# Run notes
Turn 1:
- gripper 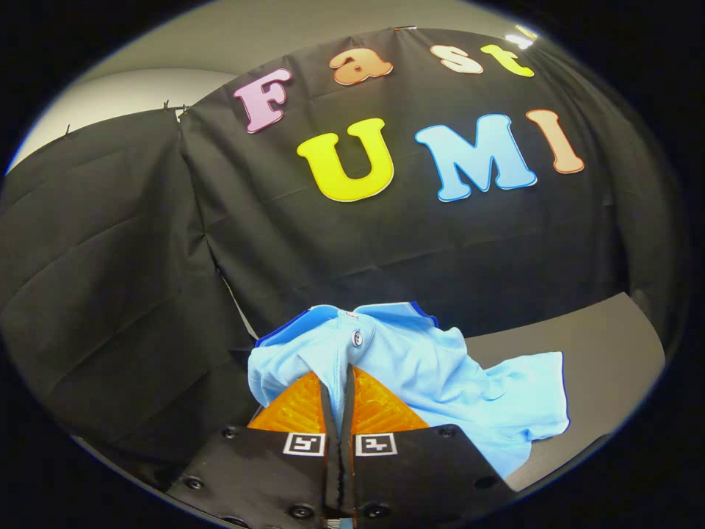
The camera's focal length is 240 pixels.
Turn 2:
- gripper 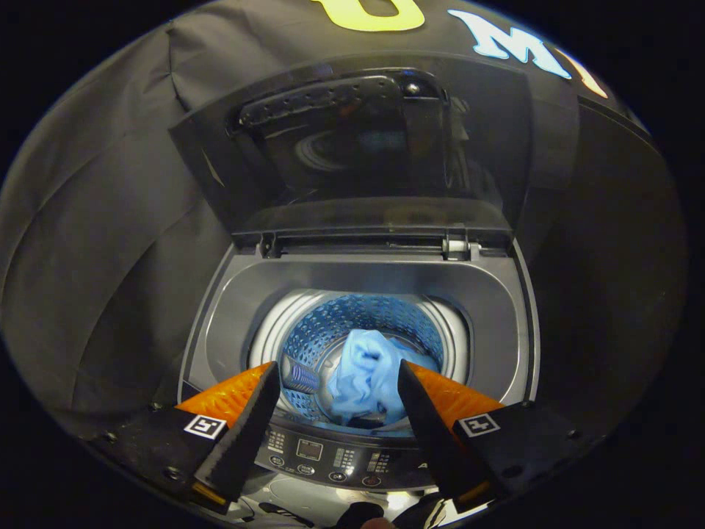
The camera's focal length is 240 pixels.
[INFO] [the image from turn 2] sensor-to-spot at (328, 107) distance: 6.1 inches
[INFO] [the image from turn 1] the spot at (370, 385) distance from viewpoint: 4.4 inches
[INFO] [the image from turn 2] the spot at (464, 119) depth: 5.7 inches
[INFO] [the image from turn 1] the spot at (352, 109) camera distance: 27.9 inches
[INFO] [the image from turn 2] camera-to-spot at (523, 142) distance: 5.6 inches
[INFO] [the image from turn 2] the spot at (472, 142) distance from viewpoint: 6.4 inches
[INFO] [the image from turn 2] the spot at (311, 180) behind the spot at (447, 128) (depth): 2.6 inches
